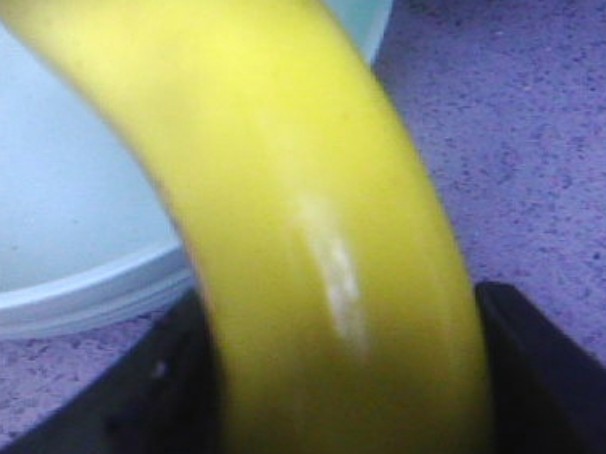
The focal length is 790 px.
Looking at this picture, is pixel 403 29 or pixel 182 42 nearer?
pixel 182 42

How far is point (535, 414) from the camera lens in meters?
0.087

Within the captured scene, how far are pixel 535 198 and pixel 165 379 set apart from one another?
0.211 m

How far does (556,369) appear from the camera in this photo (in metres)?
0.087

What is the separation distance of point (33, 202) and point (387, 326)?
0.211 meters

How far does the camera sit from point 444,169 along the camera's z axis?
0.281 metres

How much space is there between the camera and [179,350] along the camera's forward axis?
94mm

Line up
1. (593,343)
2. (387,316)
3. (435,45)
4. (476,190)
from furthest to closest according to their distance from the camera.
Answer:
(435,45) → (476,190) → (593,343) → (387,316)

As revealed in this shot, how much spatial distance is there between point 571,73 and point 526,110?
2.5cm

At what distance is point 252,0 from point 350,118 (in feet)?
0.058

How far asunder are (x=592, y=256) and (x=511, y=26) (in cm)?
10.1

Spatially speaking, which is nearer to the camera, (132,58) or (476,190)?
(132,58)

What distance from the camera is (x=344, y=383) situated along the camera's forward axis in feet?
0.282

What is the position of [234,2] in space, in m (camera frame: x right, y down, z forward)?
(-0.008, -0.025, 0.089)

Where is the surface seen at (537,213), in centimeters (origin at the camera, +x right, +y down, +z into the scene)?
(8.1, -0.5, 27.1)

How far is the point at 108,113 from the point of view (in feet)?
0.308

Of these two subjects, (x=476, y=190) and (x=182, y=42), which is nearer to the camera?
(x=182, y=42)

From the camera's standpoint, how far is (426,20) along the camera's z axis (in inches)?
12.27

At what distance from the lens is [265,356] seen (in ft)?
0.292

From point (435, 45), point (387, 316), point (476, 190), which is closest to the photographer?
point (387, 316)

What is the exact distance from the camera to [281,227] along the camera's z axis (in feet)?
0.284

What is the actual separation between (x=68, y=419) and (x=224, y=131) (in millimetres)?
33

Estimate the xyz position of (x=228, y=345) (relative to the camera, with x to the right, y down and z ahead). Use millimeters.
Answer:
(-8, 13, 92)
